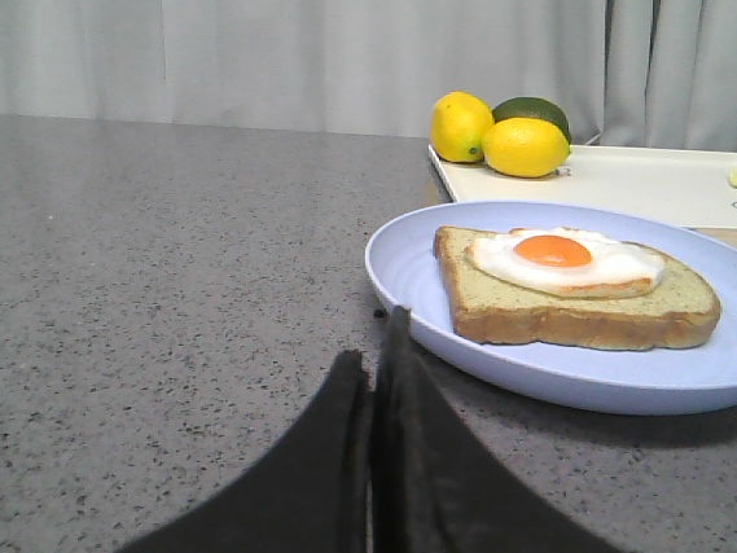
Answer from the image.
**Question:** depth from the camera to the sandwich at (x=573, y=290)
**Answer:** About 0.311 meters.

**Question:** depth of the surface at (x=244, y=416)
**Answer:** About 0.260 meters.

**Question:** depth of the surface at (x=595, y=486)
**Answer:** About 0.233 meters.

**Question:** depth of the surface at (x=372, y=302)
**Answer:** About 0.357 meters.

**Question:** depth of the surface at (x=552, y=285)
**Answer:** About 0.314 meters.

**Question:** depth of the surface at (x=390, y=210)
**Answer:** About 0.511 meters.

